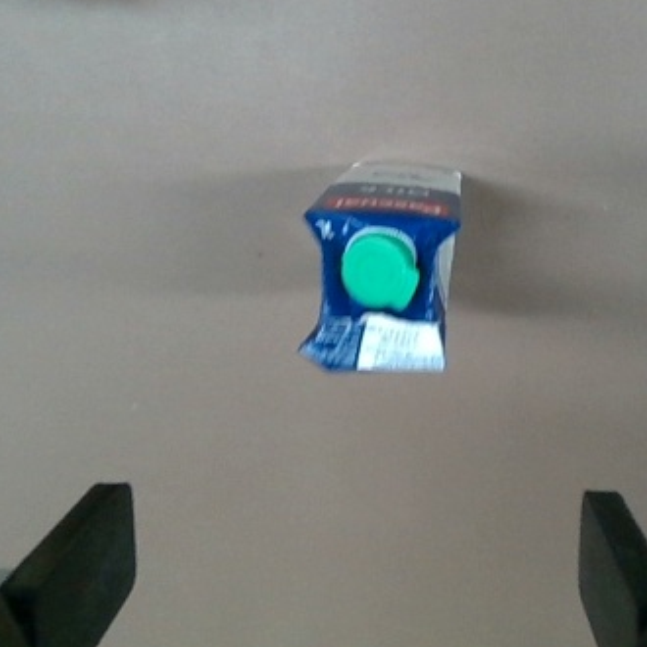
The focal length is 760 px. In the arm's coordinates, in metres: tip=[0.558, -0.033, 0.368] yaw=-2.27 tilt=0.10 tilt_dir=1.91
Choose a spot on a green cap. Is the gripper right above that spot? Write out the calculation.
Green cap: pixel (381, 261)
Spot straight below the gripper: (403, 316)
Gap right in the picture ≈ -0.009 m
Gap up in the picture ≈ 0.025 m
Picture right, in the arm's axes = (cos(yaw), sin(yaw)) = (cos(-2.27), sin(-2.27)) = (-0.644, -0.765)
Picture up, in the arm's axes = (-sin(yaw), cos(yaw)) = (0.765, -0.644)
Move = gap right * picture right + gap up * picture up = -0.009 * (-0.644, -0.765) + 0.025 * (0.765, -0.644) = (0.025, -0.009) m
Goal = tip + move = (0.558, -0.033) + (0.025, -0.009) = (0.583, -0.042) m
Distance to move = sqrt(0.025^2 + (-0.009)^2) = 0.027 m
Lined up (within 0.02 m)? 0.027 >= 0.02, so no
